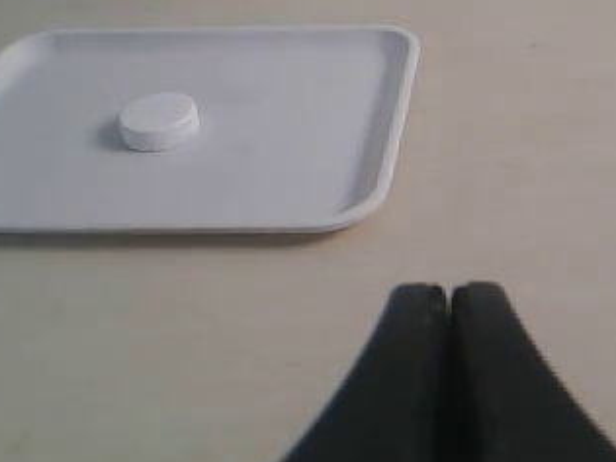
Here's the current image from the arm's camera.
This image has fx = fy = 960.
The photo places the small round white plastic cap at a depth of 509 millimetres.
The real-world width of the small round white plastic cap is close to 42 millimetres.
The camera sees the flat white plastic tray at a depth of 514 millimetres.
